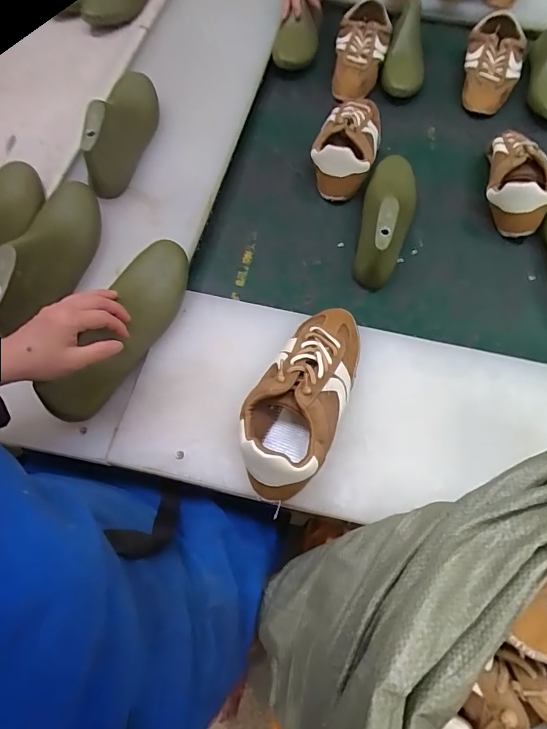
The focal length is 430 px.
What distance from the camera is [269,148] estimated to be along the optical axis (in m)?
0.771

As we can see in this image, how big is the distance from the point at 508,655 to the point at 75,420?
46.5 centimetres

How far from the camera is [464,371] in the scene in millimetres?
553

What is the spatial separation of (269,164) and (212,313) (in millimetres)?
352

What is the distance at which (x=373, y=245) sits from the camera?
23.71 inches

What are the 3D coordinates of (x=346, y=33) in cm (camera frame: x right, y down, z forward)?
(13.9, -63.0, 81.3)

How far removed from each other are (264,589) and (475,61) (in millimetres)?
1010

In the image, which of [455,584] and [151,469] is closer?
[455,584]

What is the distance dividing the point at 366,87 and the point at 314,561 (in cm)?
83.0

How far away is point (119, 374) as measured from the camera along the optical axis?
0.505 m

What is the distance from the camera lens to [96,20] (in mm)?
800

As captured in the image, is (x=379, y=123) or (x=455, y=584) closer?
(x=455, y=584)

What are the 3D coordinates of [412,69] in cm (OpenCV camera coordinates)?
(26.7, -56.5, 81.7)

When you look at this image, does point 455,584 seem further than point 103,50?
No

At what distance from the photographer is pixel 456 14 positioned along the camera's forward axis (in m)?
0.875

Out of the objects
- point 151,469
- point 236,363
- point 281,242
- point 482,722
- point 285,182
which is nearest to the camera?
point 482,722

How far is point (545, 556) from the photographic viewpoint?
274 millimetres

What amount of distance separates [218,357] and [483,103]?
737 mm

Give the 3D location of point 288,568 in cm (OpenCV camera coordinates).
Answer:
(1.8, 23.9, 50.4)

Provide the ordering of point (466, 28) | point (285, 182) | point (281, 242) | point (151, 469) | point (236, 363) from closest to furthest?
point (151, 469) < point (236, 363) < point (281, 242) < point (285, 182) < point (466, 28)

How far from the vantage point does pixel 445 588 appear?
0.270 m

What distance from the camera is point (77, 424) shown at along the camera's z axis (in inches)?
19.53

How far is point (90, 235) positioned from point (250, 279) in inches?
8.79
